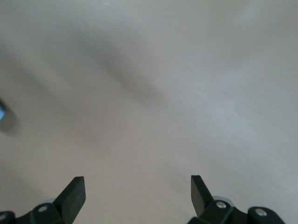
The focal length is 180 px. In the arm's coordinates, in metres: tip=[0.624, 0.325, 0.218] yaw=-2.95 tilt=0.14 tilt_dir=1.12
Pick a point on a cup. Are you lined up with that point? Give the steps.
Cup: pixel (1, 112)
Spot straight below the gripper: (152, 118)
Gap right in the picture ≈ -0.314 m
Gap up in the picture ≈ 0.013 m
Picture right, in the arm's axes = (cos(yaw), sin(yaw)) = (cos(-2.95), sin(-2.95)) = (-0.982, -0.190)
Picture up, in the arm's axes = (-sin(yaw), cos(yaw)) = (0.190, -0.982)
Move = gap right * picture right + gap up * picture up = -0.314 * (-0.982, -0.190) + 0.013 * (0.190, -0.982) = (0.311, 0.047) m
Target = tip + move = (0.624, 0.325) + (0.311, 0.047) = (0.935, 0.372) m
Length of the move = sqrt(0.311^2 + 0.047^2) = 0.315 m
Lined up (within 0.02 m)? 0.315 >= 0.02, so no
